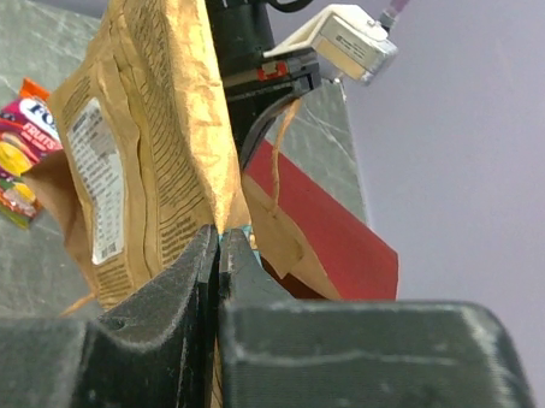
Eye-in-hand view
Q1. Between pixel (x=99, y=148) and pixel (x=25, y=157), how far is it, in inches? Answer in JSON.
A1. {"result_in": 14.9}

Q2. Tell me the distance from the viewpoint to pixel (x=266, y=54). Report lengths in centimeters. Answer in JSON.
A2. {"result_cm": 29.1}

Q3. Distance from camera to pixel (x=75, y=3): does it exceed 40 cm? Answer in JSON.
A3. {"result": true}

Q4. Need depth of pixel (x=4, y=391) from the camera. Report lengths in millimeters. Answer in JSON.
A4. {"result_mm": 30}

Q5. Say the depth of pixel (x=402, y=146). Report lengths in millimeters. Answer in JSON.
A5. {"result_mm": 784}

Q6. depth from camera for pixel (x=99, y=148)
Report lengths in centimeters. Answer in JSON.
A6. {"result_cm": 24.8}

